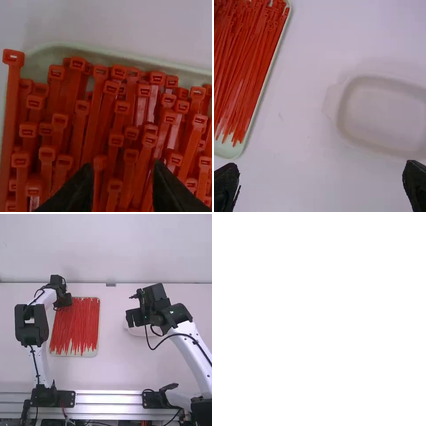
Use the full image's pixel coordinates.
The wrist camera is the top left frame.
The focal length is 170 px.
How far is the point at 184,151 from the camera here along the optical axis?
111 millimetres

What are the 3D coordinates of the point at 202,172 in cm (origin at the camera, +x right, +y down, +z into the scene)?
(6.6, 4.6, 11.2)

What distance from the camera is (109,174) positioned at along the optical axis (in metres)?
0.113

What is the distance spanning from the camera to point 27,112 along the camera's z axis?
0.108 m

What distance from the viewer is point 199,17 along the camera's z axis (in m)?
0.119

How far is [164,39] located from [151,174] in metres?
0.094

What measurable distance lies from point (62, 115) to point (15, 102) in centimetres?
2.7

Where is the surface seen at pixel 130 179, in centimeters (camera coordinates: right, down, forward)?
(1.6, 4.9, 11.3)

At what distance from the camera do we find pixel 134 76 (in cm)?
11.0

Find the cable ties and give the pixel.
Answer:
[123, 114]

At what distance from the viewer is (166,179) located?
0.068 m

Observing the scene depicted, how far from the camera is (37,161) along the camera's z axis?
0.357 ft

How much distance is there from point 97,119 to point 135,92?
0.030 m

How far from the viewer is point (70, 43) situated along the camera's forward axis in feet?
0.363
